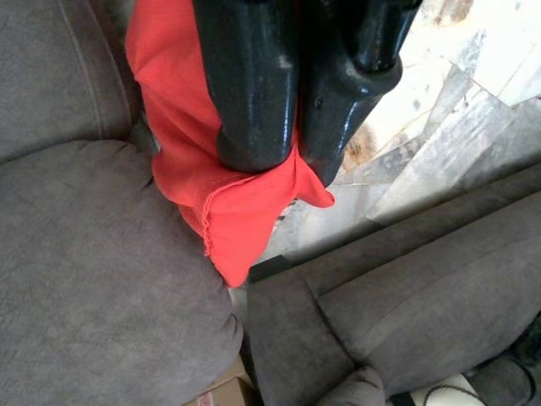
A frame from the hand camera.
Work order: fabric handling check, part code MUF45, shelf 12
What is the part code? MUF45
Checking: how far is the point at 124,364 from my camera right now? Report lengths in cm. 26
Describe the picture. A black gripper is at a piece of red cloth near grey upholstered sofas, above a floor of pale, patterned tiles.
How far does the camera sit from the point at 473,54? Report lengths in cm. 94
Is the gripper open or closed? The gripper looks closed, with its black fingers close together.
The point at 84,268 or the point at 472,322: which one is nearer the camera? point at 84,268
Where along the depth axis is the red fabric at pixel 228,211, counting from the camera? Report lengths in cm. 9
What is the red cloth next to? The red cloth is next to a grey sofa.
